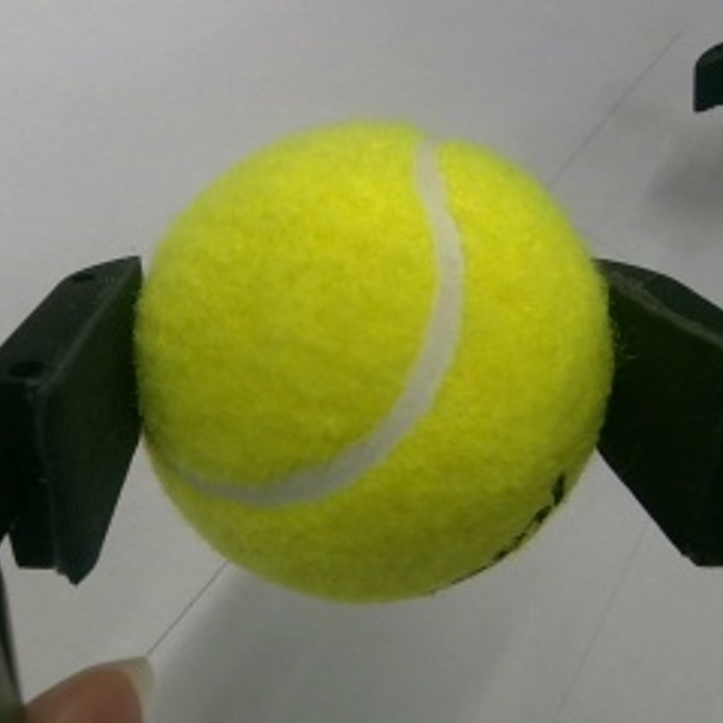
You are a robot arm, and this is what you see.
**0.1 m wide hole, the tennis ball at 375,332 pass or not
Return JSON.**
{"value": true}

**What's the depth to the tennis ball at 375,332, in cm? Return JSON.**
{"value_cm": 7.8}

